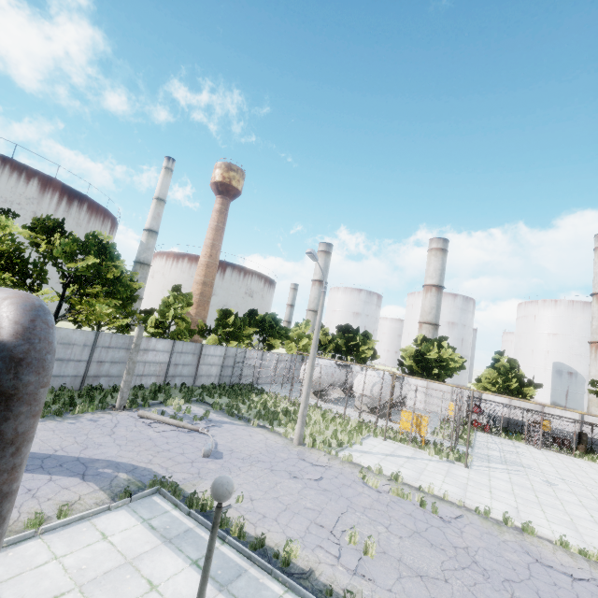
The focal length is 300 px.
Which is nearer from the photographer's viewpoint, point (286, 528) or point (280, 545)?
point (280, 545)

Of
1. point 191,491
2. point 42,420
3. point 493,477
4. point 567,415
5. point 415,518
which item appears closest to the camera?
point 191,491

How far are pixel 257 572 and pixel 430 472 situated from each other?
12098 millimetres

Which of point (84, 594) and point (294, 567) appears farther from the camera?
point (294, 567)

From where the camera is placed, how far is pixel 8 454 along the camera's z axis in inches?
126

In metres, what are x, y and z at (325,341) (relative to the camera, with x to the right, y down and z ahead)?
(4.08, 6.51, 45.81)

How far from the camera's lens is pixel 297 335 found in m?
44.5

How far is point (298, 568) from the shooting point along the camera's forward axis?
722cm

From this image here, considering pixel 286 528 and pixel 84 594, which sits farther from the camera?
pixel 286 528

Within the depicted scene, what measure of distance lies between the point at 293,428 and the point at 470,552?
10999 millimetres

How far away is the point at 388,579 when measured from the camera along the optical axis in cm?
752

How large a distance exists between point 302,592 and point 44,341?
730 cm

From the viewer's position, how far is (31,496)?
8133 mm

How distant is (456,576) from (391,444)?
38.8 feet

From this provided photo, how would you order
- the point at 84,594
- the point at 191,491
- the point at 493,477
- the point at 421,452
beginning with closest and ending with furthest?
1. the point at 84,594
2. the point at 191,491
3. the point at 493,477
4. the point at 421,452

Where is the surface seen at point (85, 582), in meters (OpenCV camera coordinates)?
(-4.23, 5.62, 5.93)

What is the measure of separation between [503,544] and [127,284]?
2354 centimetres

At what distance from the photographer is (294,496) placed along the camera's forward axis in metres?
10.7

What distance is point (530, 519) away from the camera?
12.4 metres

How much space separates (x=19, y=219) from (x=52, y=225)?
61239mm

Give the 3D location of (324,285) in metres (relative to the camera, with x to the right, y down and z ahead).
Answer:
(1.50, -0.79, 17.42)

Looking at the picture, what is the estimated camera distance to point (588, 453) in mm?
26938

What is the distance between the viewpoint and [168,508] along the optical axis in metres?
8.70
